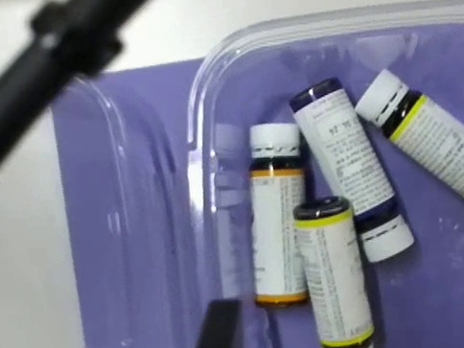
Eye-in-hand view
**Question:** If the yellow-banded bottle at 445,147 tows the orange-banded bottle at 278,221 behind it, which way is the pair heading in the image, right or left?
**Answer:** right

**Question:** If the items were listed from top to bottom as they appear in the image, would the orange-banded bottle at 278,221 come before the yellow-banded bottle at 445,147?
**Answer:** no

**Question:** If this photo were flipped vertically, which side would the violet-ended bottle at 351,164 be on, right or left?
**Answer:** right

**Question:** If the camera had to dodge the violet-ended bottle at 351,164, which way should it dodge, right or left?
**Answer:** left

**Question:** If I drag the yellow-banded bottle at 445,147 straight away from the orange-banded bottle at 278,221, which way does it move in the image, left or right?
**Answer:** right

